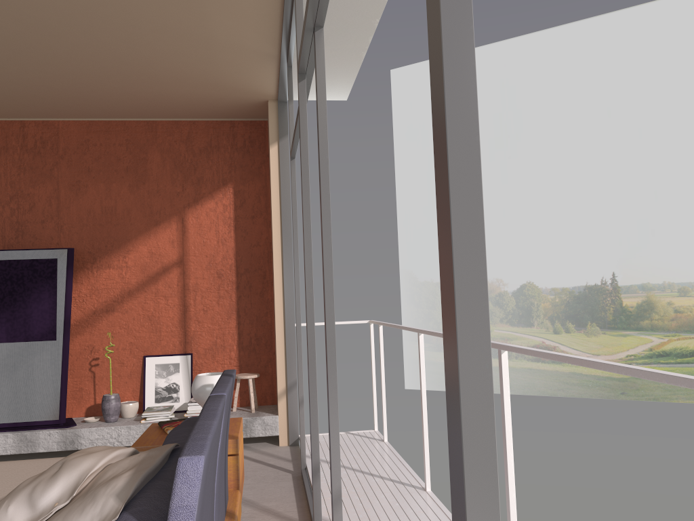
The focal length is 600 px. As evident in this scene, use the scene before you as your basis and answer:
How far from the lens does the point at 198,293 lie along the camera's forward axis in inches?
234

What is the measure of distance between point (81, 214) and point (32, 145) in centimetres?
82

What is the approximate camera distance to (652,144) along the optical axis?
19.1 metres

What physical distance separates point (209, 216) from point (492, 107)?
18007mm

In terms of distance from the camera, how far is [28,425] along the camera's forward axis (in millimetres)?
5204

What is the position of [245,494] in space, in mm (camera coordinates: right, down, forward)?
(-686, 1584, 4067)

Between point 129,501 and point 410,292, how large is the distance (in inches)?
864

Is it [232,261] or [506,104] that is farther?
[506,104]

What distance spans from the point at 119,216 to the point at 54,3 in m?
2.54

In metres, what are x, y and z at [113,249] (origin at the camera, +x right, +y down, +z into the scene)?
(-2.28, -0.11, 5.86)

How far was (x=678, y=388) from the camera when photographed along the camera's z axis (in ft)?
60.8

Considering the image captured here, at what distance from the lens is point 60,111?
5665mm

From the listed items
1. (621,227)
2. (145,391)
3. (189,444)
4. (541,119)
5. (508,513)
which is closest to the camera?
(189,444)

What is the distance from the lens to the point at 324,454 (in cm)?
476

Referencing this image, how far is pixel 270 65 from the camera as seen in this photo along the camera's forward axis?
476 cm

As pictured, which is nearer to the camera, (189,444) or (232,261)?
(189,444)

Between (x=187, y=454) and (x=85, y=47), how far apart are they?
376 centimetres

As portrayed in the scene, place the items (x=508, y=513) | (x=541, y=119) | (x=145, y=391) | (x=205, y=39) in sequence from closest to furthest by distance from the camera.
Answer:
(x=508, y=513), (x=205, y=39), (x=145, y=391), (x=541, y=119)

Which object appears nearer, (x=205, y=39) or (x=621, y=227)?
(x=205, y=39)

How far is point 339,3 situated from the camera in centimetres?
381

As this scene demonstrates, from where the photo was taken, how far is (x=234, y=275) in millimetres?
6000

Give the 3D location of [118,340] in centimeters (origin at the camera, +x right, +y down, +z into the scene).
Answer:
(-220, 77, 581)

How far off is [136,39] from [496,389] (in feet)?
64.3
